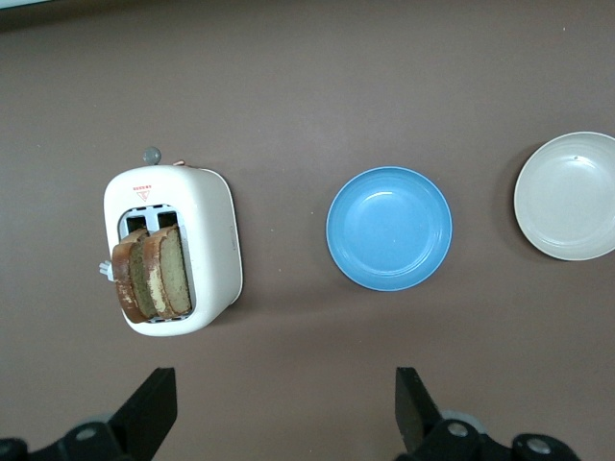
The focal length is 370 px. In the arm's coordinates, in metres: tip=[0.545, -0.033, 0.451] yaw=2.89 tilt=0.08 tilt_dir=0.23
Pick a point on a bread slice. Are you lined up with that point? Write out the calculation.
Bread slice: at (163, 256)
Going straight down, the gripper lands at: (324, 237)
Error right in the picture ≈ -0.175 m
Error up in the picture ≈ 0.007 m (measured in the arm's xy plane; from this camera angle, the point appears below the landing spot)
Picture right, in the arm's axes = (cos(yaw), sin(yaw)) = (cos(2.89), sin(2.89)) = (-0.969, 0.249)
Picture up, in the arm's axes = (-sin(yaw), cos(yaw)) = (-0.249, -0.969)
Move = error right × picture right + error up × picture up = -0.175 × (-0.969, 0.249) + 0.007 × (-0.249, -0.969) = (0.168, -0.050) m
Target = tip + move = (0.545, -0.033) + (0.168, -0.050) = (0.713, -0.083) m
Distance to move = √(0.168² + (-0.050)²) = 0.175 m
Lined up (within 0.02 m)? 0.175 ≥ 0.02, so no
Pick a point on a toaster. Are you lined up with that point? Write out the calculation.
Toaster: at (152, 197)
Going straight down, the gripper lands at: (324, 237)
Error right in the picture ≈ -0.208 m
Error up in the picture ≈ 0.075 m
Picture right, in the arm's axes = (cos(yaw), sin(yaw)) = (cos(2.89), sin(2.89)) = (-0.969, 0.249)
Picture up, in the arm's axes = (-sin(yaw), cos(yaw)) = (-0.249, -0.969)
Move = error right × picture right + error up × picture up = -0.208 × (-0.969, 0.249) + 0.075 × (-0.249, -0.969) = (0.183, -0.124) m
Target = tip + move = (0.545, -0.033) + (0.183, -0.124) = (0.728, -0.157) m
Distance to move = √(0.183² + (-0.124)²) = 0.221 m
Lined up (within 0.02 m)? 0.221 ≥ 0.02, so no
